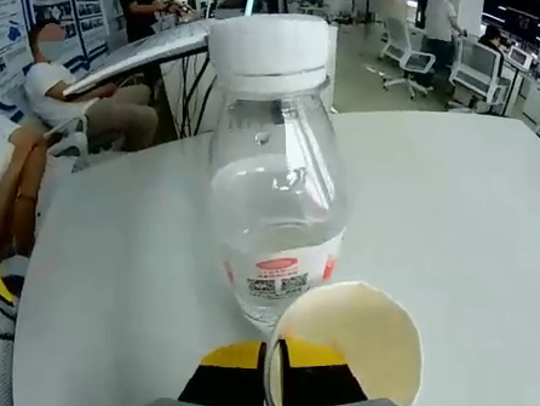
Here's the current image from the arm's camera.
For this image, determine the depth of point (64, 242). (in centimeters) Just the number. 22.3
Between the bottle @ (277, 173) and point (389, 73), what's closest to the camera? bottle @ (277, 173)
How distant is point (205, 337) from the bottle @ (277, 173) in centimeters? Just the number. 14.2
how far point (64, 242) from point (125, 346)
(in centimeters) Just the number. 16.0
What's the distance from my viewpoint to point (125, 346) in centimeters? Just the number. 15.0
